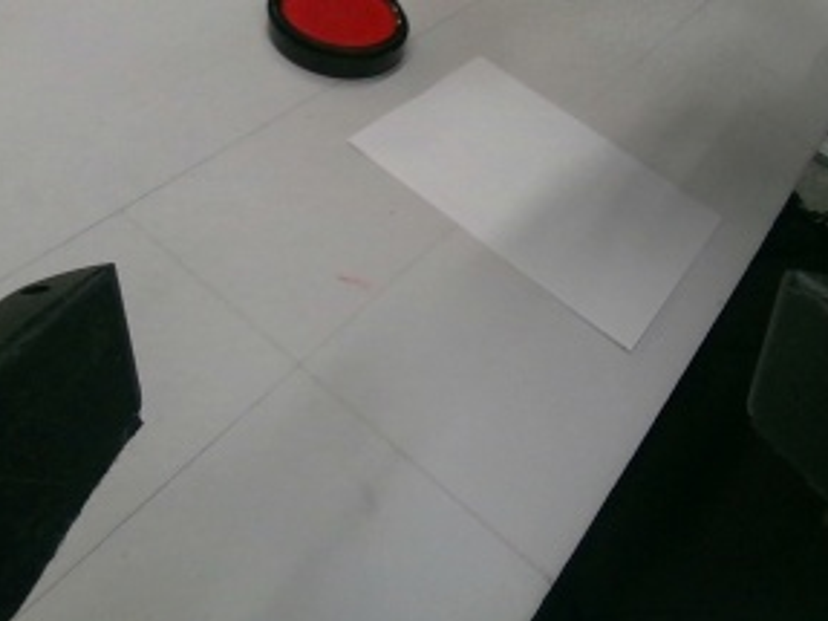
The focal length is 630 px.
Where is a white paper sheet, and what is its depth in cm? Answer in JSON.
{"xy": [555, 197], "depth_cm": 28.3}
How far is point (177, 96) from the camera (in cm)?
26.9
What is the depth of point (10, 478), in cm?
6.5
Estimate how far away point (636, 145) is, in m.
0.32
